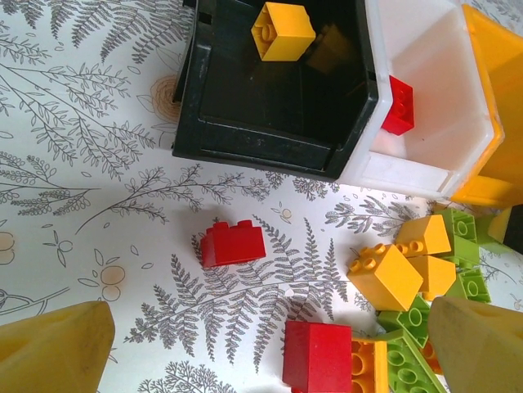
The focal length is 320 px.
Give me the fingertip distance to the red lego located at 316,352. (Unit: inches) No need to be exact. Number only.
5
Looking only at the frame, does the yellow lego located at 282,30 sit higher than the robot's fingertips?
yes
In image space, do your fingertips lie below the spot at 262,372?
no
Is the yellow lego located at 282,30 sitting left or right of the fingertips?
right
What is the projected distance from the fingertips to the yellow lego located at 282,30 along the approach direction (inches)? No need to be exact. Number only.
8
